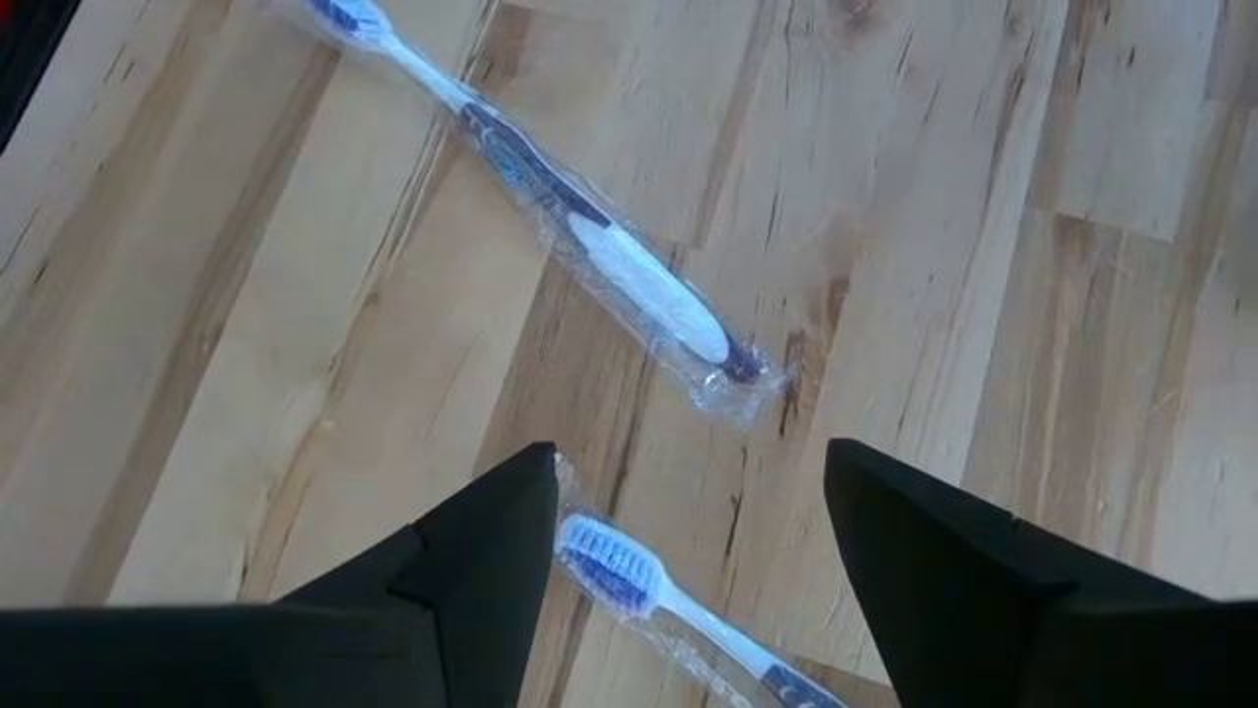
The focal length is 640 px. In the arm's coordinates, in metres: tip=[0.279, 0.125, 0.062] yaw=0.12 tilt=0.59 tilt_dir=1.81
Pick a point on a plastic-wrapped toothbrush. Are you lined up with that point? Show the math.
Plastic-wrapped toothbrush: at (732, 380)
Where the gripper would land: (701, 476)
Error right in the image ≈ 0.009 m
Error up in the image ≈ 0.026 m
Image right, in the arm's axes = (cos(yaw), sin(yaw)) = (cos(0.12), sin(0.12)) = (0.993, 0.120)
Image up, in the arm's axes = (-sin(yaw), cos(yaw)) = (-0.120, 0.993)
Move = error right × image right + error up × image up = 0.009 × (0.993, 0.120) + 0.026 × (-0.120, 0.993) = (0.006, 0.027) m
Target = tip + move = (0.279, 0.125) + (0.006, 0.027) = (0.285, 0.152) m
Distance to move = √(0.006² + 0.027²) = 0.028 m
Lined up (within 0.02 m)? 0.028 ≥ 0.02, so no
